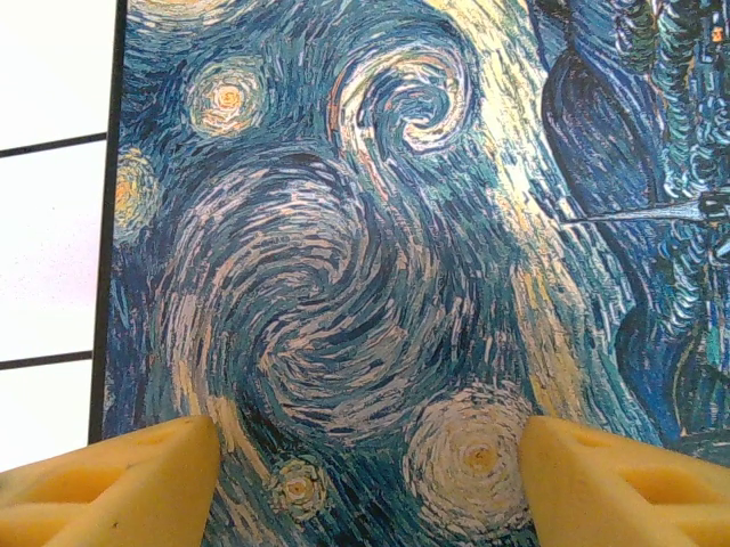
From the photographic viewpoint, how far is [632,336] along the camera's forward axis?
0.335ft

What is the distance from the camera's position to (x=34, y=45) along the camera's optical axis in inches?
8.58

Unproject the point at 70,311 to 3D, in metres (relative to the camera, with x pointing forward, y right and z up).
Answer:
(0.199, -0.130, -0.016)

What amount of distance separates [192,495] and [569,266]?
0.095 meters

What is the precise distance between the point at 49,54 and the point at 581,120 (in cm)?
24.1

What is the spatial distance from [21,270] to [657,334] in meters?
0.246

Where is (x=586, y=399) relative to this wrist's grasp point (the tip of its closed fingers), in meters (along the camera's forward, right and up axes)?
(0.008, 0.050, 0.006)

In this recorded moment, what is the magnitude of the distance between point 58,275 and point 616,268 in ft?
0.719

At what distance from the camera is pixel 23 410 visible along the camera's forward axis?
0.196 metres

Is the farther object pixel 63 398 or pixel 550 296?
pixel 63 398

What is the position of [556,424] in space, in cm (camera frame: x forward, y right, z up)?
(8.5, 3.7, -2.8)

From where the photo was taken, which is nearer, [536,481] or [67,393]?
[536,481]

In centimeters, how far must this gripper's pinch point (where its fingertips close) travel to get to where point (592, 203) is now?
7.6

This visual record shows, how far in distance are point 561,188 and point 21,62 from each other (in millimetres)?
254

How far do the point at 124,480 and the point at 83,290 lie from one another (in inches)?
6.37

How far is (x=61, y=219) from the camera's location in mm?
205

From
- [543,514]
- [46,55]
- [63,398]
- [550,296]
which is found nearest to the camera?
[543,514]

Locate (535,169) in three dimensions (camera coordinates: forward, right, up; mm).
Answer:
(112, 43, 27)

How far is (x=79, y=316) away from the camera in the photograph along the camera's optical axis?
0.650ft

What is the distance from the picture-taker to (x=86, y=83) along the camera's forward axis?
0.212 metres

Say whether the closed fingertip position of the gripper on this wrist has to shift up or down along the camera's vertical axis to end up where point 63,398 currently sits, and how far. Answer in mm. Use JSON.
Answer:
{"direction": "down", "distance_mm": 19}

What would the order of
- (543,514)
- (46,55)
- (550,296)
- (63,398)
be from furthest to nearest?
(46,55)
(63,398)
(550,296)
(543,514)

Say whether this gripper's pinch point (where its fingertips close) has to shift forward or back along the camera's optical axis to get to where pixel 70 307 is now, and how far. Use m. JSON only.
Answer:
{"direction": "forward", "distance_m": 0.105}

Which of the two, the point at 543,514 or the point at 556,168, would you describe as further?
the point at 556,168

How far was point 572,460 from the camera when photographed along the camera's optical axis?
74mm

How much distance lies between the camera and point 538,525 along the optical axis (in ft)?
0.283

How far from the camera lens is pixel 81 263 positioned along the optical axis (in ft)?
0.660
